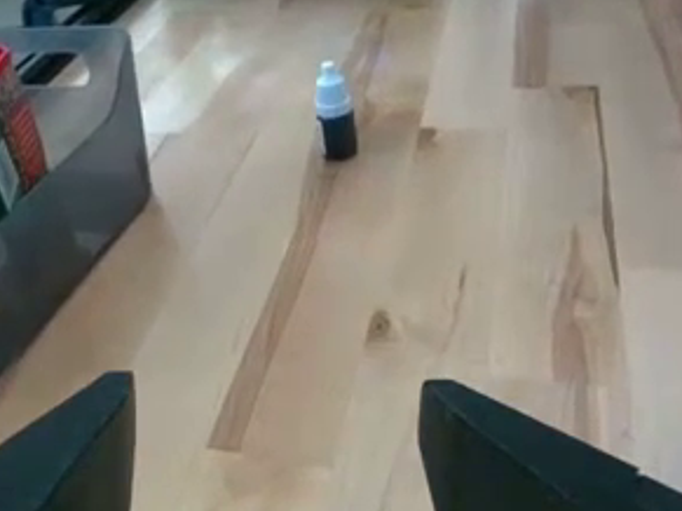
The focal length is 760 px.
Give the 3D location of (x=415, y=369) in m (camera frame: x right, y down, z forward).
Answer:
(0.025, 0.041, 0.278)

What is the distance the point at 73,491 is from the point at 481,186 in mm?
314

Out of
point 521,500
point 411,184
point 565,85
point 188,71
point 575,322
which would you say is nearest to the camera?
point 521,500

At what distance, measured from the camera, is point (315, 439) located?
255 mm

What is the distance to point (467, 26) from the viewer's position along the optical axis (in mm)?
517

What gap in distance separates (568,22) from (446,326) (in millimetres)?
289

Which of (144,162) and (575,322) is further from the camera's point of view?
(144,162)

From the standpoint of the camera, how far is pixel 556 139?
1.288ft

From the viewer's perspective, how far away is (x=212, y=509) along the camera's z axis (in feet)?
0.77

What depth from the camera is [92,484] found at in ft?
0.26

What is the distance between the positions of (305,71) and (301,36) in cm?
5.9

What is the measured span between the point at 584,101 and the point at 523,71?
0.165 feet

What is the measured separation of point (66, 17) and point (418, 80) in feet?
0.99

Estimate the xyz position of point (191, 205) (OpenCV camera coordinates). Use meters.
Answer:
(-0.076, -0.025, 0.379)

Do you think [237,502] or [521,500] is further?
[237,502]

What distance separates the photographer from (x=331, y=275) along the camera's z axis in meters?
0.32

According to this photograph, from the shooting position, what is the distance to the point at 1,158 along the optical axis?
324 millimetres

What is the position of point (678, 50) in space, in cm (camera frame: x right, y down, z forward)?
(18.2, -11.3, 45.6)

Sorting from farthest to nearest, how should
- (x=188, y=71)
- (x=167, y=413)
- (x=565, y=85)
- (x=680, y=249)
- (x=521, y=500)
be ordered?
(x=188, y=71) > (x=565, y=85) > (x=680, y=249) > (x=167, y=413) > (x=521, y=500)

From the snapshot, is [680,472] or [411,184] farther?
[411,184]

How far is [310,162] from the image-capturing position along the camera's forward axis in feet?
1.31

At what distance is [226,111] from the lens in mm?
457

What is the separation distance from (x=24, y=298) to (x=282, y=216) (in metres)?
0.13
